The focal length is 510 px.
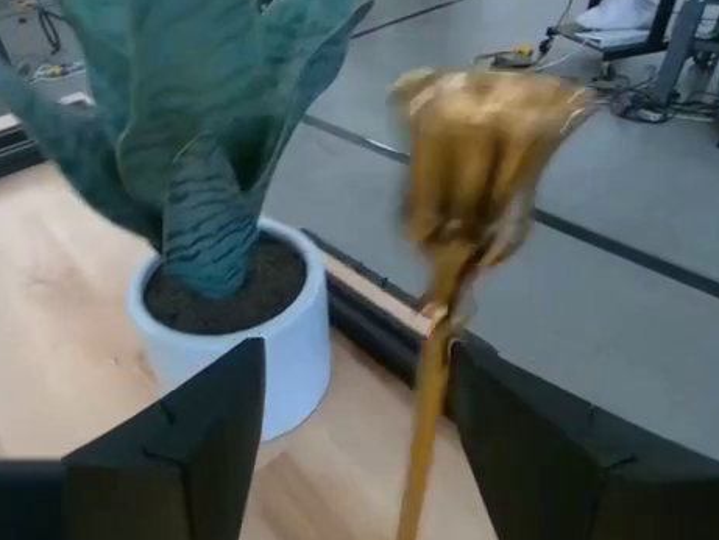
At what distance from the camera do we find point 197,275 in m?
0.210

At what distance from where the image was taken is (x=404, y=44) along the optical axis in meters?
3.630

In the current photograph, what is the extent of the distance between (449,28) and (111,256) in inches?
155.56

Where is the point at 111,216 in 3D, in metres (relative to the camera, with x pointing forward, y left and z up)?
(0.186, 0.095, 0.021)

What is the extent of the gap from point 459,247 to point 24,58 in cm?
451.0

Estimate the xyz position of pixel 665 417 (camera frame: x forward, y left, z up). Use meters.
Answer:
(1.280, -0.730, -0.355)

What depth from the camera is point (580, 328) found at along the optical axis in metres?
1.517

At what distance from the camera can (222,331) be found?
0.718ft

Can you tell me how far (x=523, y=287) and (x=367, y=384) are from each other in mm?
1470

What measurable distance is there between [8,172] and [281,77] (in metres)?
0.465

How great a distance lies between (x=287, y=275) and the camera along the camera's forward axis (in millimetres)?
241

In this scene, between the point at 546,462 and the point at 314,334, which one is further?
the point at 314,334

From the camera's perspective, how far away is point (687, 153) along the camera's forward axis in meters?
2.291

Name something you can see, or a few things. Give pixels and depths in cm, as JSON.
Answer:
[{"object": "cup", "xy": [482, 139], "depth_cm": 9.5}]

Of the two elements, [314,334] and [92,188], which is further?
[314,334]

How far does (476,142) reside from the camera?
9.5cm

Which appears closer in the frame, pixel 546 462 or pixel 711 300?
pixel 546 462

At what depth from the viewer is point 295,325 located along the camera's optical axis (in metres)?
0.220
